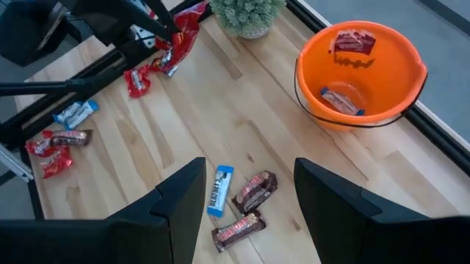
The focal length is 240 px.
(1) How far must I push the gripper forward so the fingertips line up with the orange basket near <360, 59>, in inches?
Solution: 13.3
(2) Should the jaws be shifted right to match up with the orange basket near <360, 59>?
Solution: yes
